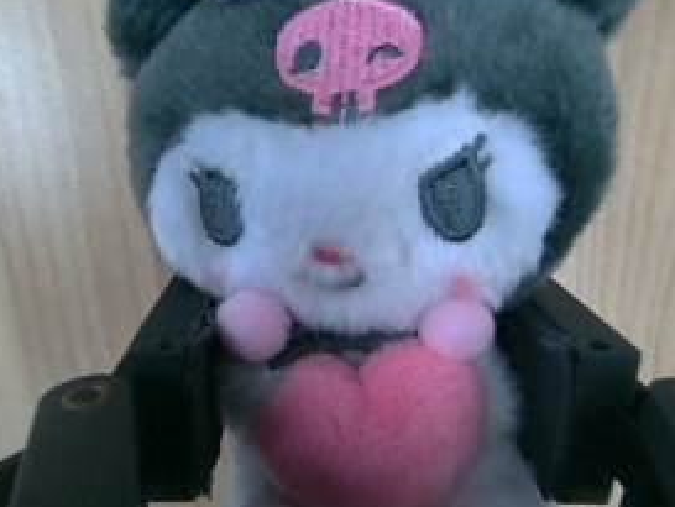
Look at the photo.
the surface at <626, 443> depth from viewpoint (cm)	7.0
the surface at <574, 349> observed depth (cm)	7.1
depth order the surface at <409, 213> vs the surface at <636, 332> - farther	surface at <636, 332>
closest to lens, the surface at <567, 347> or the surface at <142, 265>	surface at <567, 347>
the surface at <547, 290> z distance from camera (cm)	8.9
real distance the surface at <626, 443> to the surface at <142, 265> (cm)	10.5
